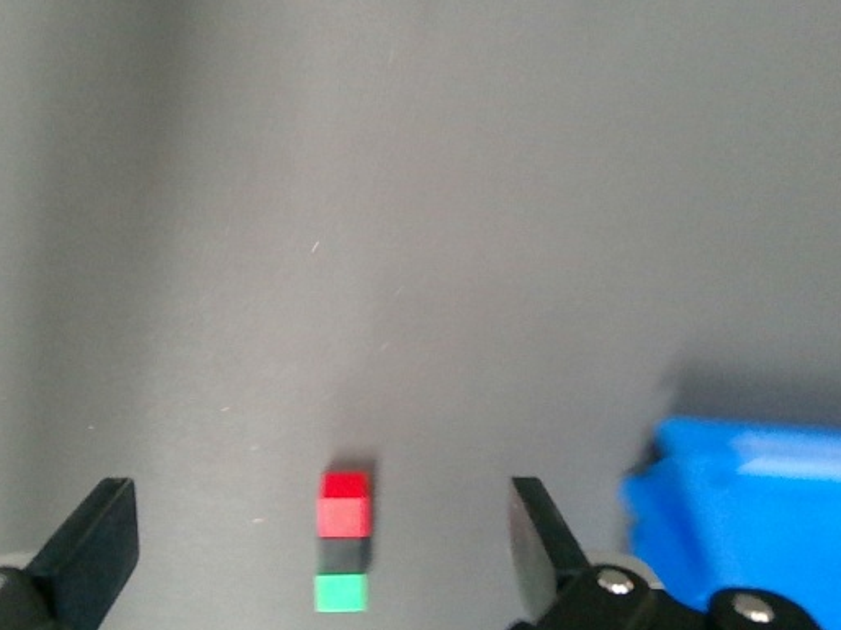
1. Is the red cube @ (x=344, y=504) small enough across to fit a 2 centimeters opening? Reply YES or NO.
NO.
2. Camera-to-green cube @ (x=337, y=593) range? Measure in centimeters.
Approximately 50.8 centimeters.
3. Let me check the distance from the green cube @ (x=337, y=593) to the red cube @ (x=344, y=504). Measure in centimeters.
Approximately 8.6 centimeters.
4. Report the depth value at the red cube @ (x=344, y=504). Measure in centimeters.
Approximately 48.2 centimeters.
